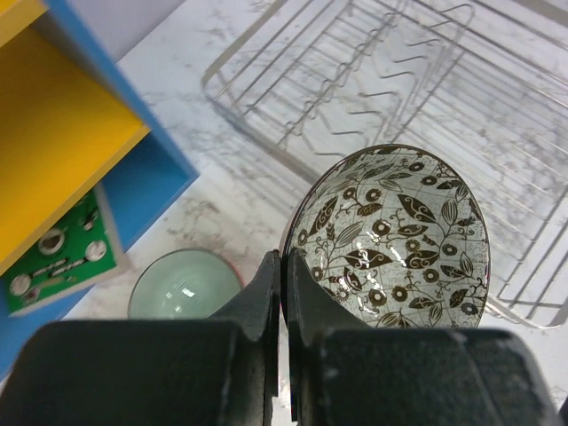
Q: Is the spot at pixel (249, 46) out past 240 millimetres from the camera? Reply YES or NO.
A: YES.
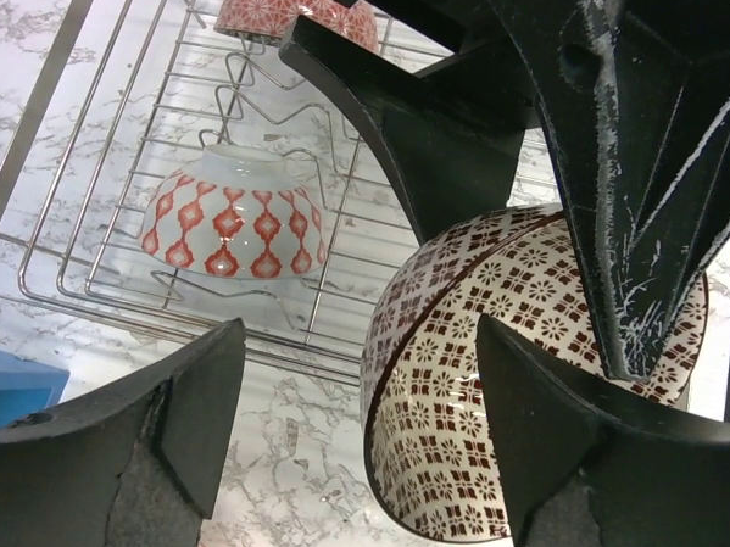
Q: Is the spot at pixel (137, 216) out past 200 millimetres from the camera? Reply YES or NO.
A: YES.
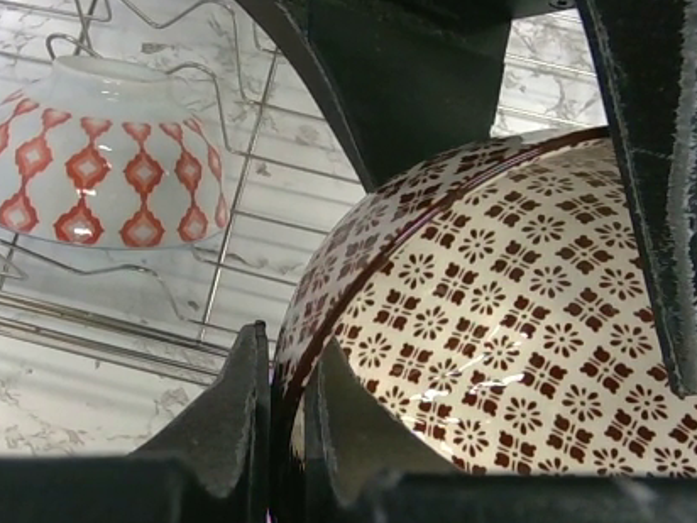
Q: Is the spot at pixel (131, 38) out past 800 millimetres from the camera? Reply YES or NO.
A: NO.
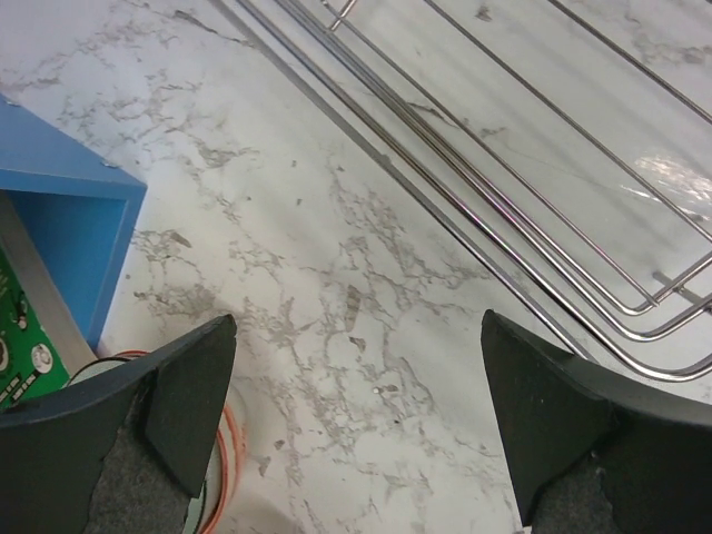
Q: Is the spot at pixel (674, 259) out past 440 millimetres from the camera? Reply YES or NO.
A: NO.
